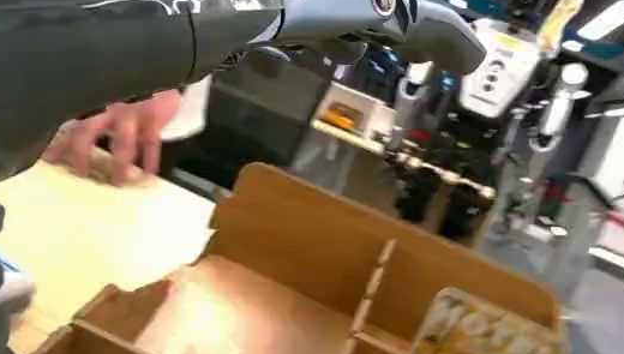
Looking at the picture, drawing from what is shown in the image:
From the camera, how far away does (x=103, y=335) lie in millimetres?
197

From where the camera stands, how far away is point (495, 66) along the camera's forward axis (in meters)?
1.942

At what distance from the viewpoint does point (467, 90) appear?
1.975 meters

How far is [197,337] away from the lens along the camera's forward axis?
256 mm

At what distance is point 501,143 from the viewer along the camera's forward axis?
212.0 cm

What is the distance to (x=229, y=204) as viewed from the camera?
1.013 feet

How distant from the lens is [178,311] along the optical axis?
0.268 m
